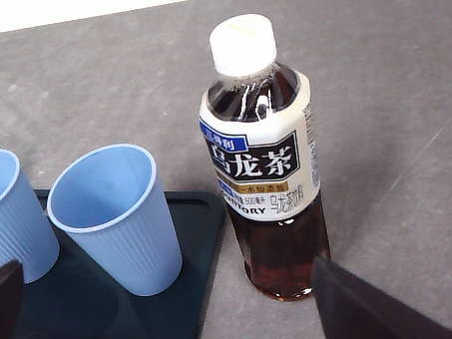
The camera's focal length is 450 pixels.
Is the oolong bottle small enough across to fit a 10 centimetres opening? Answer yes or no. yes
